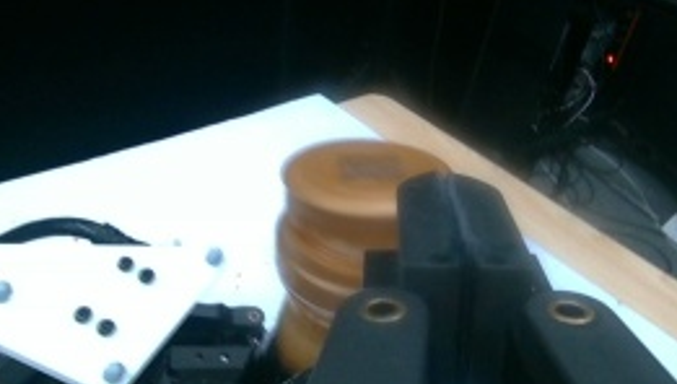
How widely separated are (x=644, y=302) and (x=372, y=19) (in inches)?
42.12

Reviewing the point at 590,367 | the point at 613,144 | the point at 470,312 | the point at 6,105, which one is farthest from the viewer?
the point at 613,144

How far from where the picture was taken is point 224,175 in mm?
522

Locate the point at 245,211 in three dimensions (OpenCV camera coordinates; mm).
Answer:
(-77, 17, 487)

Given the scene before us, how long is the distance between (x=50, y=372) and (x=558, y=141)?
1911 millimetres

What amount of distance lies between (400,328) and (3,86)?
0.949m

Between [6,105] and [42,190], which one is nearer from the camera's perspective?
[42,190]

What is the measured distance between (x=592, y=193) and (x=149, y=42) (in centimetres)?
138.1

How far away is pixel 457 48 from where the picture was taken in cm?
144.1

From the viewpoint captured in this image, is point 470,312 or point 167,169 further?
point 167,169

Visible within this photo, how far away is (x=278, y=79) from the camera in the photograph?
1254 mm

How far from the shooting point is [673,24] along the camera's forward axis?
95.9 centimetres

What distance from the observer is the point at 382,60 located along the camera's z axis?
4.753 ft

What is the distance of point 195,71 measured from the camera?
1089mm

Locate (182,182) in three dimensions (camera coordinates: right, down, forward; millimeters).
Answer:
(-133, -8, 506)

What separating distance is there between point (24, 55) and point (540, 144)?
1458 mm

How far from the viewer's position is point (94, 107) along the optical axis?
3.222 feet

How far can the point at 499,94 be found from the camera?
1519mm

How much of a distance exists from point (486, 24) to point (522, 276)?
1.422m

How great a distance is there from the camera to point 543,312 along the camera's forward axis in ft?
0.224

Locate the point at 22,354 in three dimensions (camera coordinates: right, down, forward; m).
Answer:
(-0.077, 0.040, 0.145)

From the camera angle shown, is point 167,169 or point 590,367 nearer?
point 590,367

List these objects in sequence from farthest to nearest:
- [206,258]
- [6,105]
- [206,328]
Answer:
[6,105], [206,328], [206,258]
